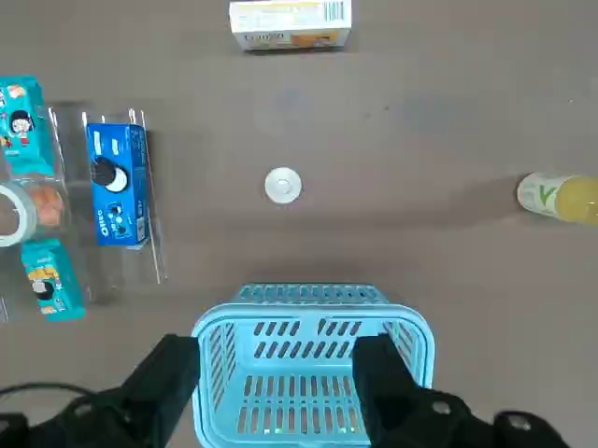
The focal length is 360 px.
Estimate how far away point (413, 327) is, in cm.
47.2
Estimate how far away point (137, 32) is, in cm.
54.6
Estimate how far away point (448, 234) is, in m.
0.62
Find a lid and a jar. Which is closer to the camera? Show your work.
Lid: at (283, 185), depth ~ 59.6 cm
Jar: at (14, 210), depth ~ 43.0 cm
Compare the depths: 43.0 < 59.6
Closer: jar
